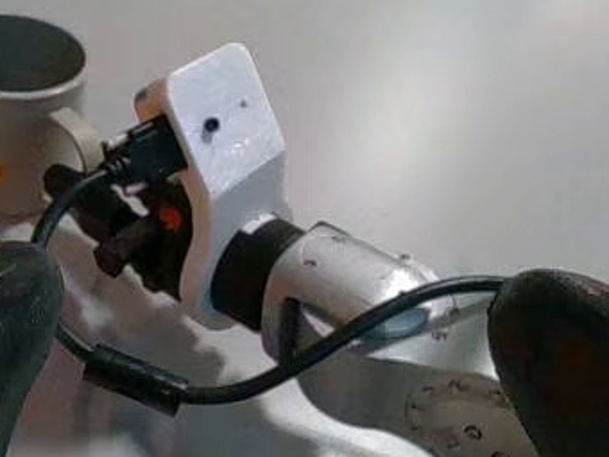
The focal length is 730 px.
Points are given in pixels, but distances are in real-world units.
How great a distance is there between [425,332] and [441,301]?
12mm

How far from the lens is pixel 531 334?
0.096 metres

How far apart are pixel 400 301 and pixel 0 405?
0.173m

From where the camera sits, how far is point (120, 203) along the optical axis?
11.51 inches

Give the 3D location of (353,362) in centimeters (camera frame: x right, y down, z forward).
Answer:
(1.7, 4.7, 25.6)

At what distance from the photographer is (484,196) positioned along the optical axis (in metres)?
0.469

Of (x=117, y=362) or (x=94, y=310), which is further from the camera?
(x=94, y=310)

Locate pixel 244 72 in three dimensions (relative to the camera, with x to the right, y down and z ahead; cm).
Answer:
(-2.2, -5.6, 26.4)

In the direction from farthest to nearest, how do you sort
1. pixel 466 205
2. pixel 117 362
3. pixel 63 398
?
pixel 466 205, pixel 63 398, pixel 117 362

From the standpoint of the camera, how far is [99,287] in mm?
327

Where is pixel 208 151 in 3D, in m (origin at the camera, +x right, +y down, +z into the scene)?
(-0.034, -0.027, 0.255)

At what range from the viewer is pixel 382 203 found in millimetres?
437

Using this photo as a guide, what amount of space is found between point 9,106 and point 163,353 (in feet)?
0.422

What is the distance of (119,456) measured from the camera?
27.2cm

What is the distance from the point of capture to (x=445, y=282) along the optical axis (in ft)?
0.804

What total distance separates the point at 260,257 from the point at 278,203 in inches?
1.21

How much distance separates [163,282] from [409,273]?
10.0 cm

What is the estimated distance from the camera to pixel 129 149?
240 millimetres

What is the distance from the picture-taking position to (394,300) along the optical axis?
0.241 metres

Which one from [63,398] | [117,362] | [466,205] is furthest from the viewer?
[466,205]

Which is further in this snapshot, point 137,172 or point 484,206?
point 484,206

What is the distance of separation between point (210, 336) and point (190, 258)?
2.49 inches

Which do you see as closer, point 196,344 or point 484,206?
point 196,344
